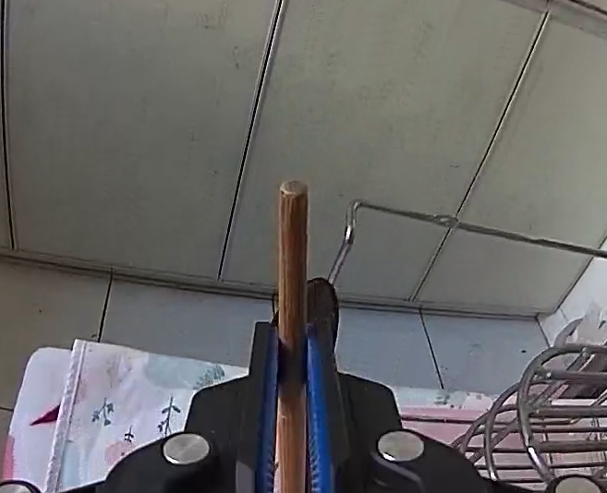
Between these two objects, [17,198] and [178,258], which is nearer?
[17,198]

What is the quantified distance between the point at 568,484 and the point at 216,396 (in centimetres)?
6.0

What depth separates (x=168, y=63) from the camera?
0.768 meters

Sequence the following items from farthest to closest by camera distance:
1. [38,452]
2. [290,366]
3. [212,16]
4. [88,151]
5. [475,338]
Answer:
[475,338]
[88,151]
[212,16]
[38,452]
[290,366]

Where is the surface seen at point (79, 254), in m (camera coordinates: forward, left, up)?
(1.004, 0.415, -0.020)

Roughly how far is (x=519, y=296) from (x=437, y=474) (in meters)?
1.219

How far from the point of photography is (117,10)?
2.308ft

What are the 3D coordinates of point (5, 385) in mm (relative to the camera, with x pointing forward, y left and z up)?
(838, 493, -241)

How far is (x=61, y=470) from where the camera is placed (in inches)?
12.55

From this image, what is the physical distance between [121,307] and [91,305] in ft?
0.192

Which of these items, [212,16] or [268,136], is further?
[268,136]

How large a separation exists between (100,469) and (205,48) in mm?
604

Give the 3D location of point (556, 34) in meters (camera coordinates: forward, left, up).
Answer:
(0.781, -0.398, 0.322)

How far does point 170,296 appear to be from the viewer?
1.086m

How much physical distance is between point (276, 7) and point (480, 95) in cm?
35.2

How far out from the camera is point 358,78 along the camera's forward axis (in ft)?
2.669

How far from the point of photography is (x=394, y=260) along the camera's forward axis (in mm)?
1083

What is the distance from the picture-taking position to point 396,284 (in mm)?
1131

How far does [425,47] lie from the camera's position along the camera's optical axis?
0.787m

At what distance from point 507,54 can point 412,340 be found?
0.621 metres

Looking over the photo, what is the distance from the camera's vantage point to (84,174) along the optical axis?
88.2 centimetres

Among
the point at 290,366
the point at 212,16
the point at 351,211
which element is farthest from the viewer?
the point at 351,211

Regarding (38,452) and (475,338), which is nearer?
(38,452)
